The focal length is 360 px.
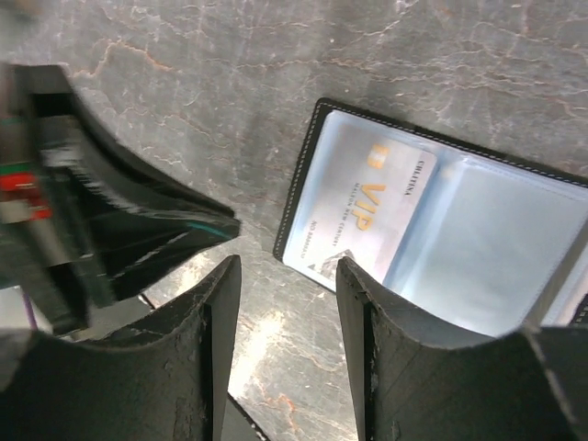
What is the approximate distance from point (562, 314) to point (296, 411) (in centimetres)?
17.4

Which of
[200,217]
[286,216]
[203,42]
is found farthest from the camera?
[203,42]

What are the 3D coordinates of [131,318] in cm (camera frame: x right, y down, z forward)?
(-15.0, 9.0, 33.3)

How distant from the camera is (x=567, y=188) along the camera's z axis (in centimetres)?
14.6

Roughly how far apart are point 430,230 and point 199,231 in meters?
0.12

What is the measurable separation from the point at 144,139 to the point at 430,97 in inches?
8.70

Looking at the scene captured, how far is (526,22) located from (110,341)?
192 mm

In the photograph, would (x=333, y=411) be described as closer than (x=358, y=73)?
No

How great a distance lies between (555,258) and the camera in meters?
0.15

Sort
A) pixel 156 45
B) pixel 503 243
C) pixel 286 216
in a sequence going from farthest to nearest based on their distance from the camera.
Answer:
pixel 156 45 > pixel 286 216 > pixel 503 243

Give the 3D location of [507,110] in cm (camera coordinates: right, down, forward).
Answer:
(9.7, -5.0, 16.1)

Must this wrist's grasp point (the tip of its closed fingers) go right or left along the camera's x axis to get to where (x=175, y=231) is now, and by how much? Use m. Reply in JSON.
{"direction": "left", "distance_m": 0.058}

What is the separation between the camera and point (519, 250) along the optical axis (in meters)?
0.16

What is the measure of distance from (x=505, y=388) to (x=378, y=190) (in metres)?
0.15

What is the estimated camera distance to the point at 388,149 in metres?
0.18

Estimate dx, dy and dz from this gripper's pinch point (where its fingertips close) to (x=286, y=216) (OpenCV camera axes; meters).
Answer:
(-0.002, -0.021, 0.076)

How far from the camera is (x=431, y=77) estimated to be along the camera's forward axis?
175 mm

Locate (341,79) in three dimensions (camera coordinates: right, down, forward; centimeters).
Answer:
(2.7, -7.9, 19.9)

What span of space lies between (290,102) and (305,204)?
6.3 centimetres

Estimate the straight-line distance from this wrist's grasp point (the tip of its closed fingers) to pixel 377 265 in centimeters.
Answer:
6.5

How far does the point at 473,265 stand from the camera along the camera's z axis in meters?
0.17

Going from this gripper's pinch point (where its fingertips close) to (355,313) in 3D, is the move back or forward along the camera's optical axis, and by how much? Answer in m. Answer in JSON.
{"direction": "back", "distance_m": 0.040}

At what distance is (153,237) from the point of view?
0.594ft

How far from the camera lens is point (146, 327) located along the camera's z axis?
7.9 centimetres

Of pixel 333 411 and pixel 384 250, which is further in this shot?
pixel 333 411

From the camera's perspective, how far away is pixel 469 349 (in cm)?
4.1
